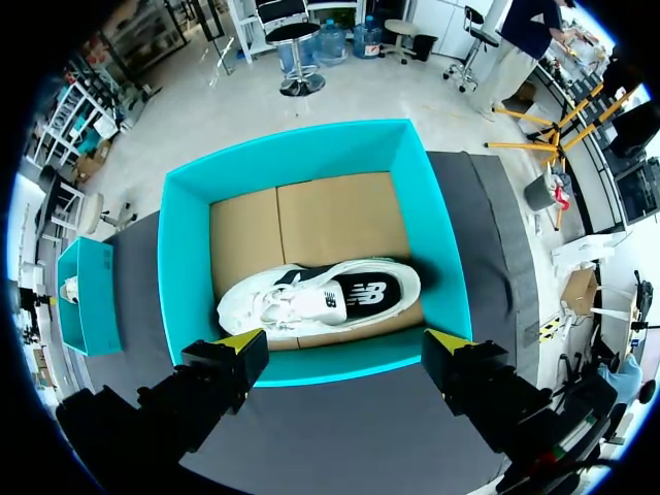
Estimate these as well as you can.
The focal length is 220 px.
1. How about the shoe @ [290, 301], does it exceed 12 centimetres across?
no
2. The shoe @ [290, 301] vs the teal shoebox @ [349, 149], which is nearer the lens?
the shoe
